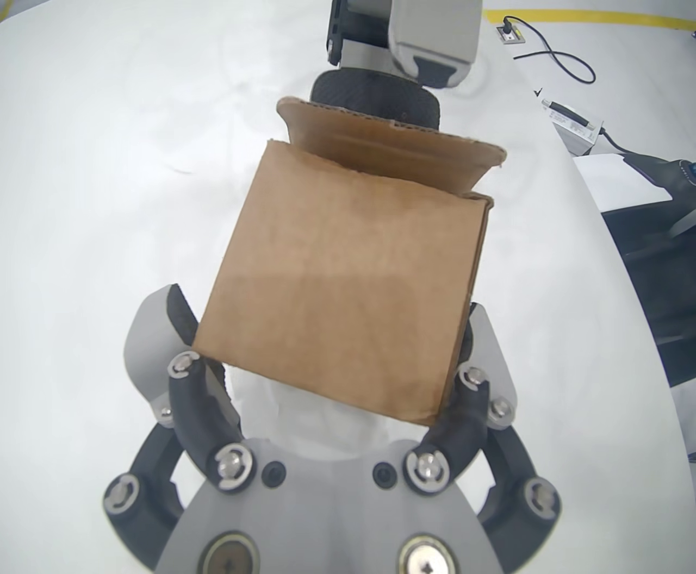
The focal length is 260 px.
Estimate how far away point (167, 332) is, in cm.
8.3
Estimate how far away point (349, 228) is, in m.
0.088
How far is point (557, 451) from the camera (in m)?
0.141
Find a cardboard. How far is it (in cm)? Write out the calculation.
Location: (341, 293)
Opposite edges: (238, 222), (471, 289)
Size in the image = √((471 − 238)² + (289 − 222)²) = 242 px
Physical size ≈ 8.2 cm
Distance from the camera = focal length × physical size / size in the image = 260 × 8.2 / 242 = 8.8 cm
